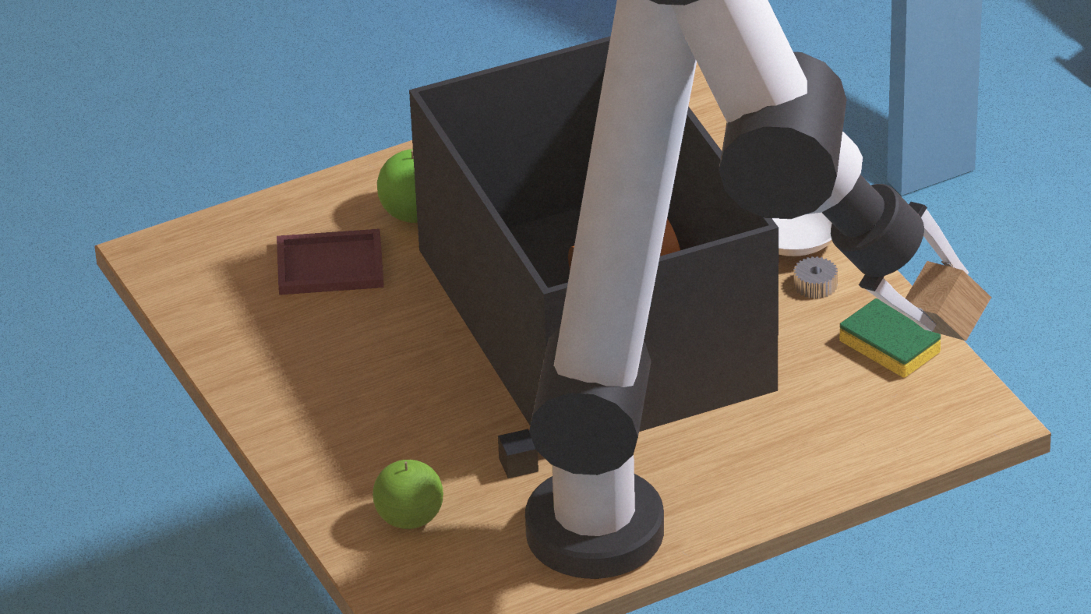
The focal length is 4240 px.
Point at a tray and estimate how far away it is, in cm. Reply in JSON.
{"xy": [330, 262], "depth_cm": 466.8}
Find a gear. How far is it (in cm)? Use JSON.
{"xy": [815, 277], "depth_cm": 459.3}
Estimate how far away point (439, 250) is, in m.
4.605
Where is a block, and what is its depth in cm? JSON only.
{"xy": [517, 453], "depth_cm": 436.9}
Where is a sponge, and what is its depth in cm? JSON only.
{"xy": [889, 338], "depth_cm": 450.3}
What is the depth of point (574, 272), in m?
4.078
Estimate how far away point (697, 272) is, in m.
4.334
